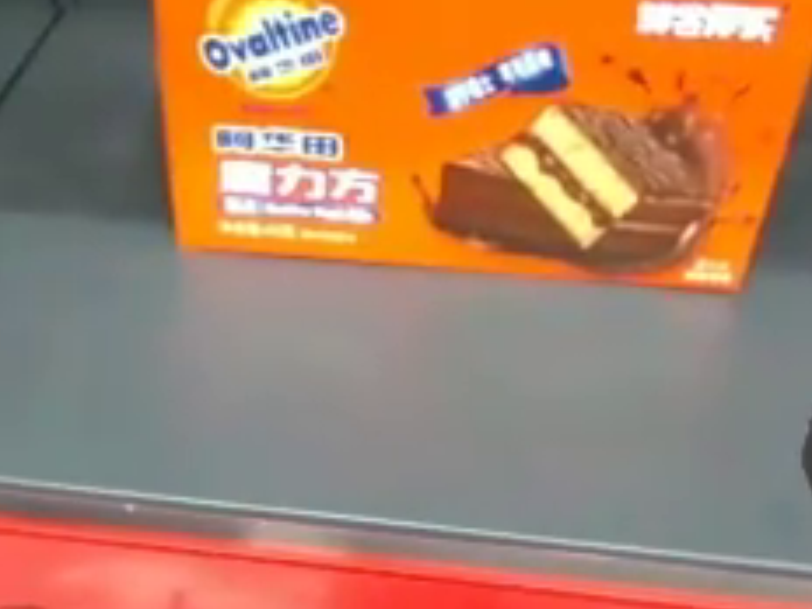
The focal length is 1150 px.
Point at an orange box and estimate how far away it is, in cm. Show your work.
Location: (484, 75)
Opposite edges: (157, 73), (804, 99)
Apparent size = sqrt((804 - 157)^2 + (99 - 73)^2) = 648 px
Physical size: about 18.9 cm
Depth = focal length * physical size / apparent size = 1150 * 18.9 / 648 = 33.5 cm
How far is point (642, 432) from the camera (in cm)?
32.0
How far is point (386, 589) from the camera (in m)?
0.285
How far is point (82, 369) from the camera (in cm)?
33.2
